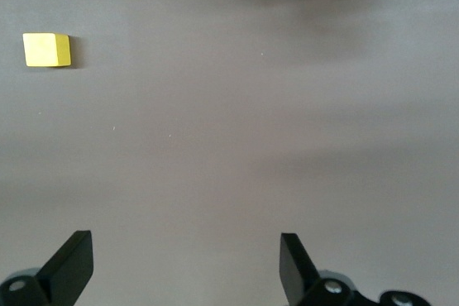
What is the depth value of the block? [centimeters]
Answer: 48.0 cm
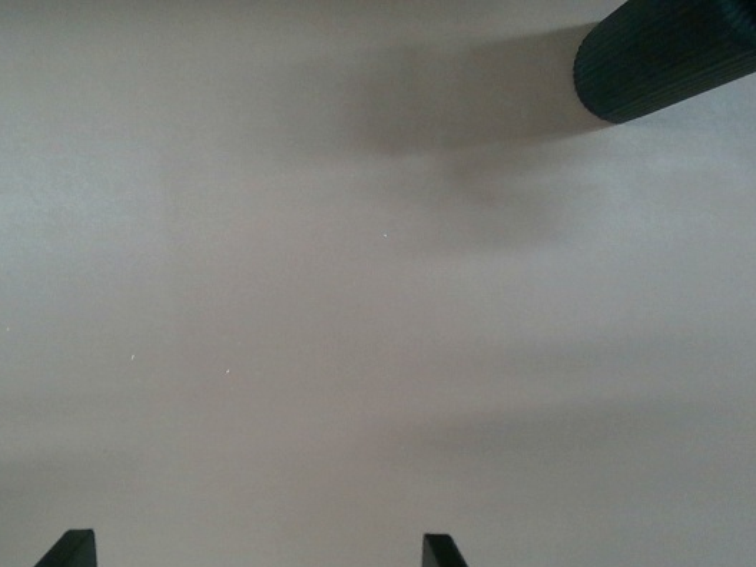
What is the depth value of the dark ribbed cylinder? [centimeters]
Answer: 38.9 cm
